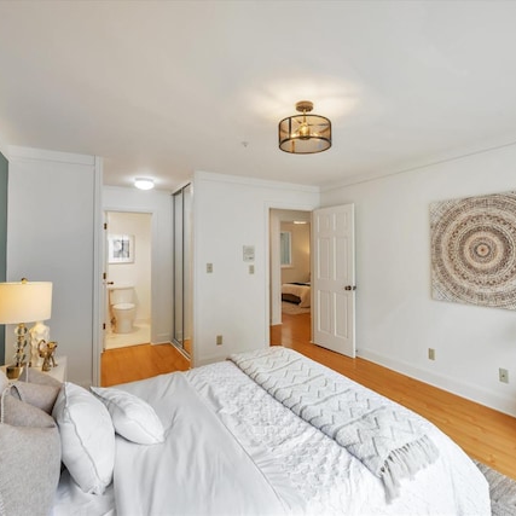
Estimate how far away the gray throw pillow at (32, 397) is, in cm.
127.8
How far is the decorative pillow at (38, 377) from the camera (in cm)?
159.6
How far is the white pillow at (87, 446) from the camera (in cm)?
113.5
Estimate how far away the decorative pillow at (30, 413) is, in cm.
109.4
